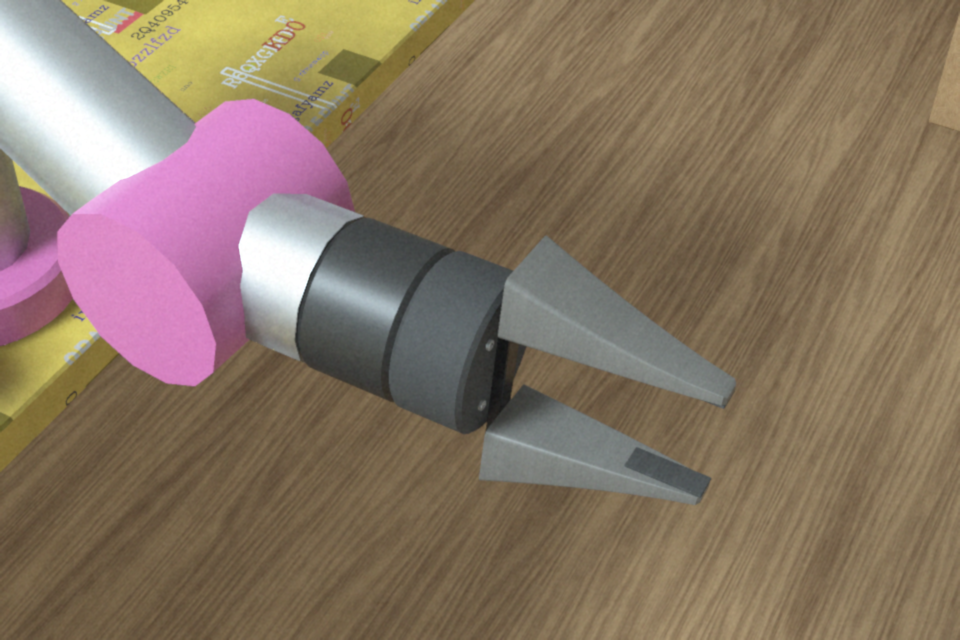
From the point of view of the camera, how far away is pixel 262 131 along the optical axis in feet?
2.222

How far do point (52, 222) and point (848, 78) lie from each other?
1.749 m

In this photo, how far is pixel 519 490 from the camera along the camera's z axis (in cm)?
176.3

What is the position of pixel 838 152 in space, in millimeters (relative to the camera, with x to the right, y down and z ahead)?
(546, -255, 2252)

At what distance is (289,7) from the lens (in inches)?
45.18

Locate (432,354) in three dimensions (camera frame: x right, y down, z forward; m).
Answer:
(-0.020, 0.014, 0.616)

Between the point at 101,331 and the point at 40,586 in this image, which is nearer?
the point at 101,331

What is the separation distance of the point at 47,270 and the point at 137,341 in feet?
0.719

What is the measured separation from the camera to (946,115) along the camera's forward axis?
2.285 metres

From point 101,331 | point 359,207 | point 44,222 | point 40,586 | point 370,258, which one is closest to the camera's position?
point 370,258

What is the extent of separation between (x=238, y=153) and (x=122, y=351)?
112 mm

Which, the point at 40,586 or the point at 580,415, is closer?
the point at 580,415

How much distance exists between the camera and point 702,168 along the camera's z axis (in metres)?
2.216

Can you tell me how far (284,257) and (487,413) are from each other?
11.3 centimetres

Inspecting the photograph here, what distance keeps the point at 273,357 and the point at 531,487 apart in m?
0.390

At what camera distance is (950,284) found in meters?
2.042

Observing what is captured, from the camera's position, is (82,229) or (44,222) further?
(44,222)

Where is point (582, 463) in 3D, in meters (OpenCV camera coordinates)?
(0.044, 0.062, 0.636)

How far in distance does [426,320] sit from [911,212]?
167.4 cm

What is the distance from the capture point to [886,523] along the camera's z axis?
5.705 ft

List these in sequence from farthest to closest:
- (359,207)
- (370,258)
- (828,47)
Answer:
(828,47) > (359,207) > (370,258)

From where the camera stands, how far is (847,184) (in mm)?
2196

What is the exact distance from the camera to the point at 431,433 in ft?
5.988
